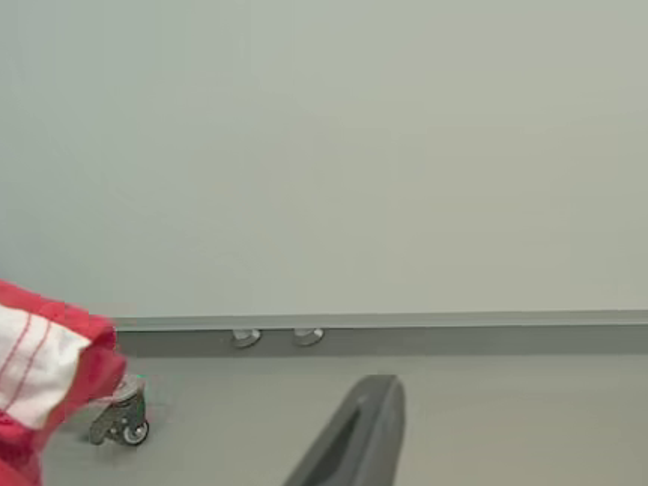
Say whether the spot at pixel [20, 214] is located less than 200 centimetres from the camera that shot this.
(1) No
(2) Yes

(2) Yes

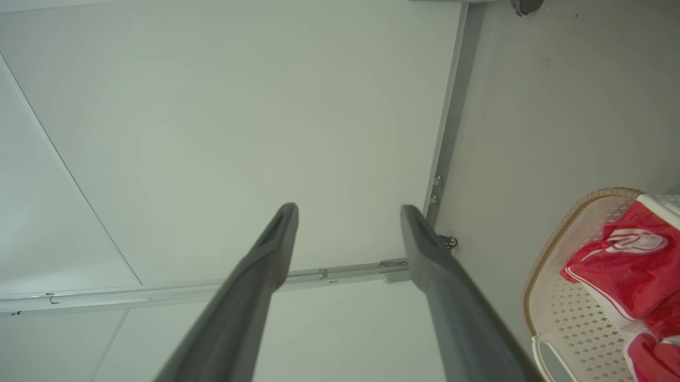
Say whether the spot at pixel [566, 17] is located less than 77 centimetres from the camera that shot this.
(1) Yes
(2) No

(1) Yes

